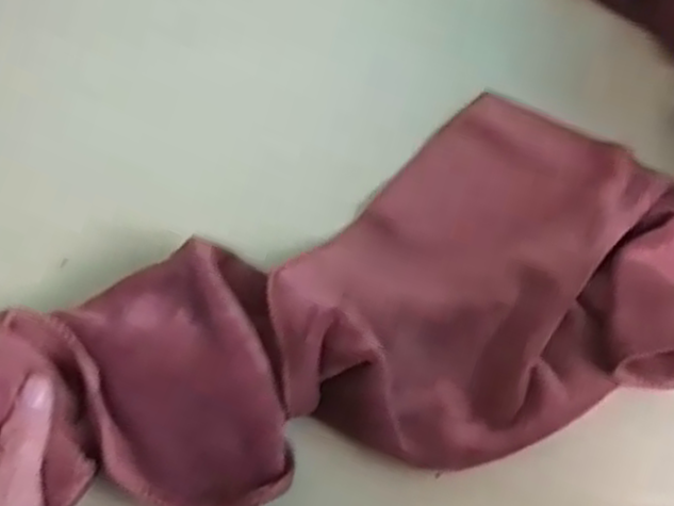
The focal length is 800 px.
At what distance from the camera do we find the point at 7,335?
1.329 ft

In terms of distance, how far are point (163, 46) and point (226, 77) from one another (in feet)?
0.189

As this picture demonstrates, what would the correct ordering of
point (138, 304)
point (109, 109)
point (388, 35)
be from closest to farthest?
point (138, 304)
point (109, 109)
point (388, 35)

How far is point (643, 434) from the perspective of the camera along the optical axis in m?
0.431

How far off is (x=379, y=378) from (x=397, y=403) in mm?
27

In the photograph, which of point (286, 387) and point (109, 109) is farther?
point (109, 109)

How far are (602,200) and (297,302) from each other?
0.216 m

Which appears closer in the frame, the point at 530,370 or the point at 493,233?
the point at 530,370

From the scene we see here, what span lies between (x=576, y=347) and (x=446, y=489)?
10.9 centimetres

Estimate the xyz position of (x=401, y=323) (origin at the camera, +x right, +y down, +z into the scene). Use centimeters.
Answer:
(3.7, 3.9, 44.8)

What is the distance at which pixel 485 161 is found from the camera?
543 mm

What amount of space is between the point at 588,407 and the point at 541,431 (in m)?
0.030

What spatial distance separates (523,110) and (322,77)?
0.214 meters

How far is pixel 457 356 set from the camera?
1.477 feet

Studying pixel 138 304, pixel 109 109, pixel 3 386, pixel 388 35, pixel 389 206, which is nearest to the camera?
pixel 3 386

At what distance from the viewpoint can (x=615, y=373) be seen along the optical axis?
0.439m

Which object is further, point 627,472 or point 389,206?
point 389,206

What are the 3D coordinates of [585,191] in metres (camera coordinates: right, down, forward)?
(0.162, -0.040, 0.518)

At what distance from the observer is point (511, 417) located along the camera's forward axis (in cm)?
44.1

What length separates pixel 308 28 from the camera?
0.719m

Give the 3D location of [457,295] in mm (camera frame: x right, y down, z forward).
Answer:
(71, 25, 471)

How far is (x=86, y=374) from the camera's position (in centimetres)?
42.7

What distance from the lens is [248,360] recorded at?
441mm
